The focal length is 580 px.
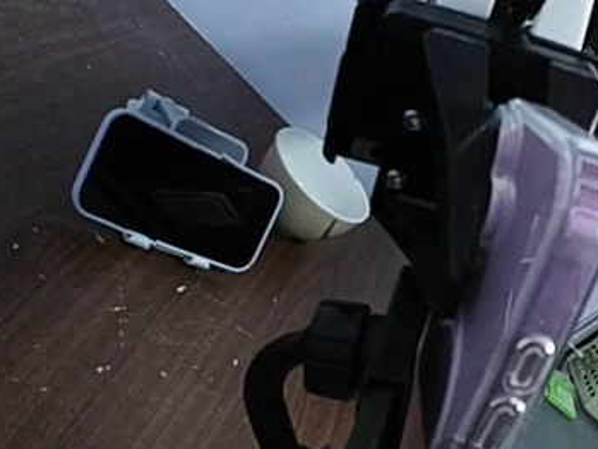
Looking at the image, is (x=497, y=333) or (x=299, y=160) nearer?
(x=497, y=333)

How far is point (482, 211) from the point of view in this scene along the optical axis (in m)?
0.123

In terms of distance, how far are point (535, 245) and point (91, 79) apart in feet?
1.577

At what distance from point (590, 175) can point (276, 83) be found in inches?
28.56

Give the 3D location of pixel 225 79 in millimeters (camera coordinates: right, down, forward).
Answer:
(-91, -171, 674)

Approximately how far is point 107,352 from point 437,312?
0.837 feet

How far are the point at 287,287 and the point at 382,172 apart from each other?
1.052ft

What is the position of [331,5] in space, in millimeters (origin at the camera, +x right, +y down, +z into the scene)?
(38, -283, 711)

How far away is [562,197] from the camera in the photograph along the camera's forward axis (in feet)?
0.257

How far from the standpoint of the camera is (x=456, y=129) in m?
0.136

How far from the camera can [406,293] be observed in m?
0.148

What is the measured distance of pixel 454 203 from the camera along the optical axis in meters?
0.127

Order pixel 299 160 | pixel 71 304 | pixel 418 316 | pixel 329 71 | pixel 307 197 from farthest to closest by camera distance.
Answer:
pixel 329 71 → pixel 299 160 → pixel 307 197 → pixel 71 304 → pixel 418 316

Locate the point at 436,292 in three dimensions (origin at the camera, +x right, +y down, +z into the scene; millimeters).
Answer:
(31, 16, 128)

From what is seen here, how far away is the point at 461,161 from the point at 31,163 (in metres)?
0.337

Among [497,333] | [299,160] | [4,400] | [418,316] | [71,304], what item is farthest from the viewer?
[299,160]

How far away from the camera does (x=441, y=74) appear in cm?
14.5

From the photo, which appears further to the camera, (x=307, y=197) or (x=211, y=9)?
(x=211, y=9)

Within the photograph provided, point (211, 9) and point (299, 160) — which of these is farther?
point (211, 9)

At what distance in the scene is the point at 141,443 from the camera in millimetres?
302

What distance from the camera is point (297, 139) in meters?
0.560

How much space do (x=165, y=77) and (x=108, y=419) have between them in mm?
384

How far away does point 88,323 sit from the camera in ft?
1.088
